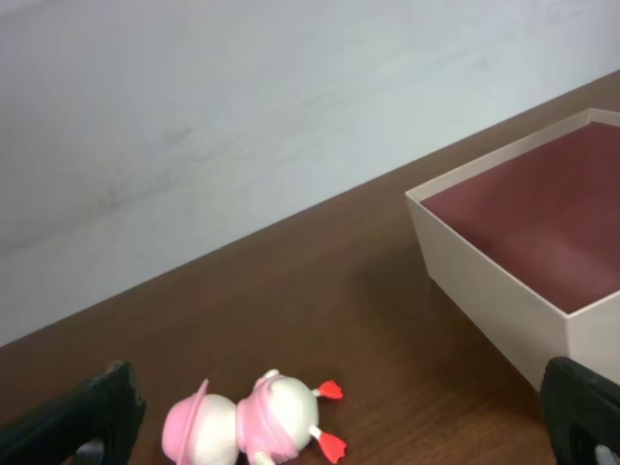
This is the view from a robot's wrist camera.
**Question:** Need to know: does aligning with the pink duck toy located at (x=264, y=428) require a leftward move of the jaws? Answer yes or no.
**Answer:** Yes.

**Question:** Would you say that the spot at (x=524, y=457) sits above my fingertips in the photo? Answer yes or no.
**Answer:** No.

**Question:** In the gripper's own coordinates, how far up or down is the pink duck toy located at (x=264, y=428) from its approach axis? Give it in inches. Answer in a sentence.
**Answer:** The gripper's vertical error to the pink duck toy located at (x=264, y=428), expressed in its own frame, is 6 in down.

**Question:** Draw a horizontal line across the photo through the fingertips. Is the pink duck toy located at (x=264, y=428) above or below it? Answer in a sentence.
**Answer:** The pink duck toy located at (x=264, y=428) appears below the fingertips in the photo.

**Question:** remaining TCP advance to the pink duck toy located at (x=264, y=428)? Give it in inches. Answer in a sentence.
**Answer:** Along where the gripper points, the separation between its tips and the pink duck toy located at (x=264, y=428) is 5 in.

